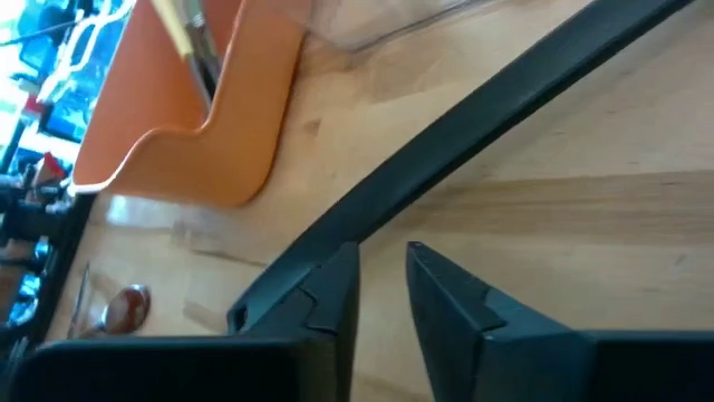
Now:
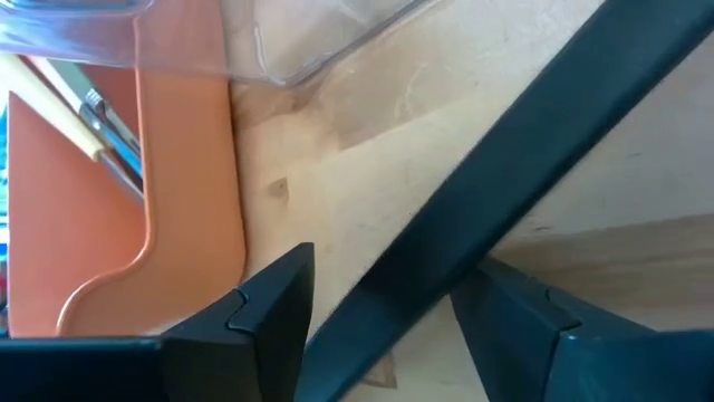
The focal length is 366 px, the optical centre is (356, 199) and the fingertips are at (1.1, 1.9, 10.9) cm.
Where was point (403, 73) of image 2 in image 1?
[432, 56]
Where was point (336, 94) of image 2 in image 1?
[380, 64]
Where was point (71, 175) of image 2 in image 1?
[155, 78]
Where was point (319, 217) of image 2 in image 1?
[337, 149]
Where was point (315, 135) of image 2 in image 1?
[354, 90]
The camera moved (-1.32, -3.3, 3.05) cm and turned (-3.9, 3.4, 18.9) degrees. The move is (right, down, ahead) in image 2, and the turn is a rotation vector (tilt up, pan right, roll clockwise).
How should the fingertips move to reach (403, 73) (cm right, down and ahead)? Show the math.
Same point in image 1: (432, 56)
Lens distortion: small
With the camera's turn undone = (432, 56) rotated by (3.9, -3.4, -18.9) degrees = (356, 14)
Disparity in y = 14 - 73 = -59 px
Pixels from centre = 14 - 199 = -185 px
Depth = (focal length * move down - pixels from centre * move ahead) / disparity = (366 * (-3.3) - (-185) * 3.05) / (-59) = (-1207.8 - (-564.25)) / (-59) = -643.55 / (-59) = 10.9 cm
Right of the camera = (x - centre x) * depth / focal length = (403 - 356) * 10.9 / 366 = 1.4 cm
Down from the camera = (y - centre y) * depth / focal length = (73 - 199) * 10.9 / 366 = -3.8 cm
From the fingertips = (right, down, depth) - fingertips = (1.4, -3.8, 10.9) - (1.1, 1.9, 10.9) = (0.3, -5.7, 0.0) cm
Is that point where the fingertips would close? no
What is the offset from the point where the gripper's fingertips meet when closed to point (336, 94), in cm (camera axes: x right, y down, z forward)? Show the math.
Same point in image 1: (380, 64)
Lens distortion: small
With the camera's turn undone = (380, 64) rotated by (3.9, -3.4, -18.9) degrees = (309, 38)
Disparity in y = 38 - 94 = -56 px
Pixels from centre = 38 - 199 = -161 px
Depth = (focal length * move down - pixels from centre * move ahead) / disparity = (366 * (-3.3) - (-161) * 3.05) / (-56) = (-1207.8 - (-491.05)) / (-56) = -716.75 / (-56) = 12.8 cm
Right of the camera = (x - centre x) * depth / focal length = (336 - 356) * 12.8 / 366 = -0.7 cm
Down from the camera = (y - centre y) * depth / focal length = (94 - 199) * 12.8 / 366 = -3.7 cm
From the fingertips = (right, down, depth) - fingertips = (-0.7, -3.7, 12.8) - (1.1, 1.9, 10.9) = (-1.8, -5.6, 1.9) cm
Is that point where the fingertips would close? no
